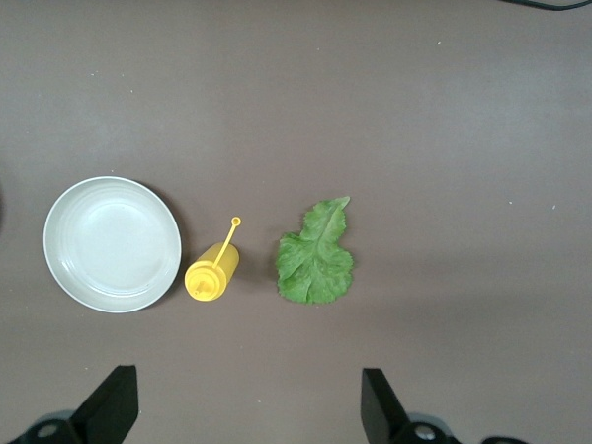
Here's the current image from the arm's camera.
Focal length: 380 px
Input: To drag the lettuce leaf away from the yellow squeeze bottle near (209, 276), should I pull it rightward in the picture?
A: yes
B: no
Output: A
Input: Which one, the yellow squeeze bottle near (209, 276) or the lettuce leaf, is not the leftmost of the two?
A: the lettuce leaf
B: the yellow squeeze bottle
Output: A
